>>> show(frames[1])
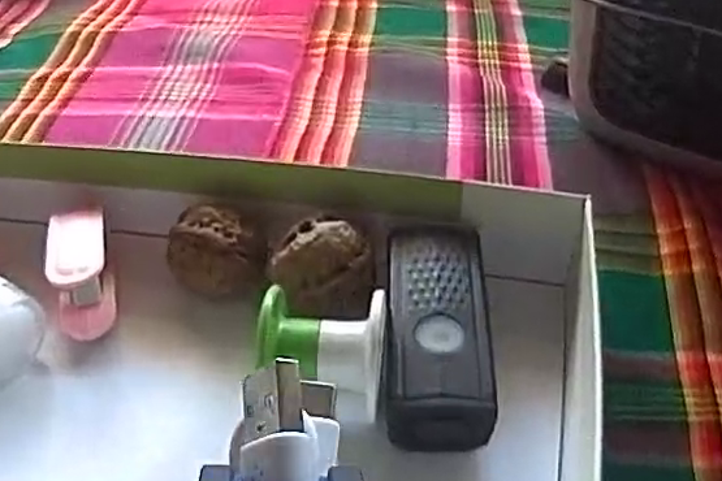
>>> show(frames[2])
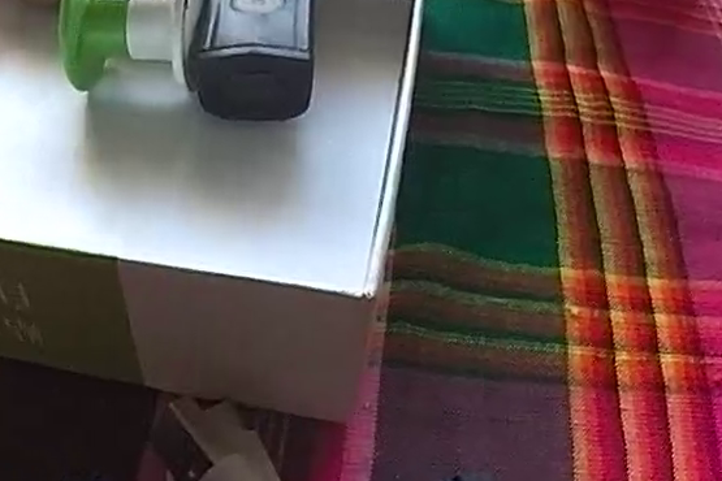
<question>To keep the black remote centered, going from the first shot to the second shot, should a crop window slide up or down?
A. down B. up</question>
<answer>B. up</answer>
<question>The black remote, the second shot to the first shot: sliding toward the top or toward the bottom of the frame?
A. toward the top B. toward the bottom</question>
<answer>B. toward the bottom</answer>
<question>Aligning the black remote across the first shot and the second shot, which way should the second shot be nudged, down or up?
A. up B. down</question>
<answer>B. down</answer>
